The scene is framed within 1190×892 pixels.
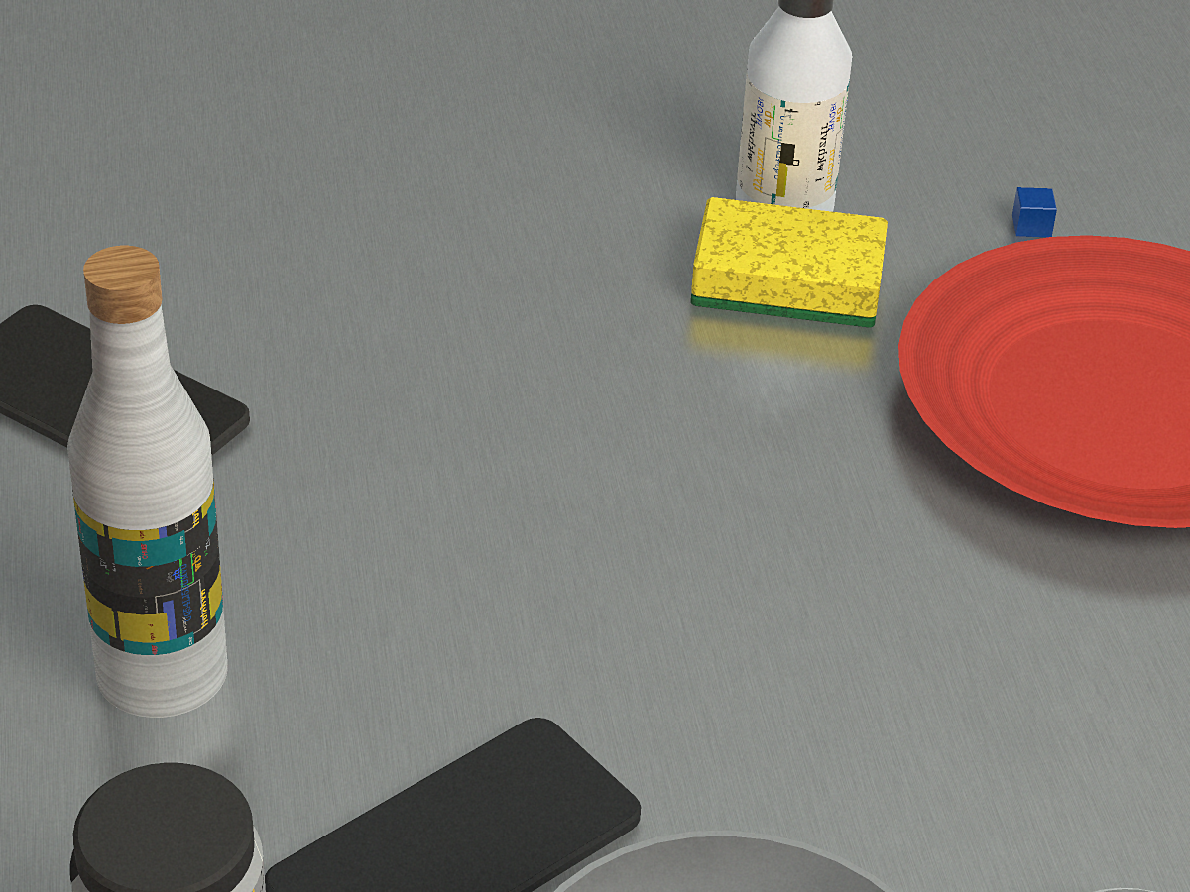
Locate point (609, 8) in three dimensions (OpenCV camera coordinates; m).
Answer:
(0.009, -0.278, 1.645)

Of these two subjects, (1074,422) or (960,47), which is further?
(960,47)

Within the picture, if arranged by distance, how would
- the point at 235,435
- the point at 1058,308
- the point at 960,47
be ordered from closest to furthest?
1. the point at 235,435
2. the point at 1058,308
3. the point at 960,47

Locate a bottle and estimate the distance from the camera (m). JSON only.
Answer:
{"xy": [145, 503], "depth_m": 1.086}

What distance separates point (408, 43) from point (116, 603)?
583mm

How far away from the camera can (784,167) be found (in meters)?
1.44

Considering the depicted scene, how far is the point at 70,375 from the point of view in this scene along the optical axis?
133.7 cm

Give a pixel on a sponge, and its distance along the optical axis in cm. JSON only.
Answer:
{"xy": [789, 262], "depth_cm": 140.0}

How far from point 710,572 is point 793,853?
0.883 ft

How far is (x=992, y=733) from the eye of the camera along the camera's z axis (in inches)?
46.55

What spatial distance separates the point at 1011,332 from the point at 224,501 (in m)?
0.43

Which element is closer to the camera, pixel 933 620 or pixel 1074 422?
pixel 933 620

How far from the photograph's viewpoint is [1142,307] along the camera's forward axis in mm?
1417

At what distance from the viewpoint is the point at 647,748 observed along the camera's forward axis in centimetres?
116.7

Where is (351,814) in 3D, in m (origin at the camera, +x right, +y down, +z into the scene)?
(-0.106, 0.161, 1.131)

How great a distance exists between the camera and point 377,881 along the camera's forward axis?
43.04 inches

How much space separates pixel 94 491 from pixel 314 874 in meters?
0.19

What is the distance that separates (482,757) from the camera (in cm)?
114.8

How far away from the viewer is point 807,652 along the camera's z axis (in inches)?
47.92
